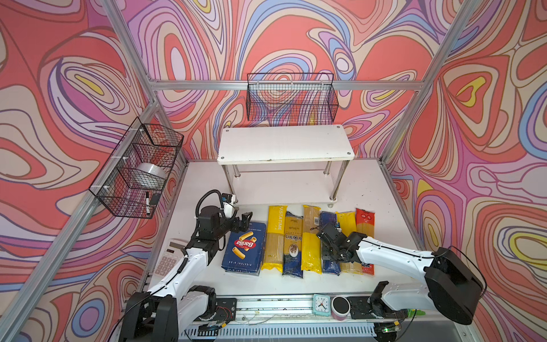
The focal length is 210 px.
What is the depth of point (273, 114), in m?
1.06
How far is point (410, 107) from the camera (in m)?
1.01
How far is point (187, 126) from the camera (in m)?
1.10
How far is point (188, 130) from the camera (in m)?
1.11
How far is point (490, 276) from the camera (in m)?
0.66
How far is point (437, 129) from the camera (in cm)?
86.8
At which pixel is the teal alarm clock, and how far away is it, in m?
(321, 303), 0.747 m
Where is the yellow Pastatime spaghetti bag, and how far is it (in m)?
(275, 241), 0.892 m
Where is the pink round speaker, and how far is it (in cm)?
(340, 306), 71.0 cm
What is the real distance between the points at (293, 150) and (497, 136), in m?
0.62
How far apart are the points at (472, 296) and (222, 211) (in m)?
0.73
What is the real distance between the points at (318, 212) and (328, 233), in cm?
30.2
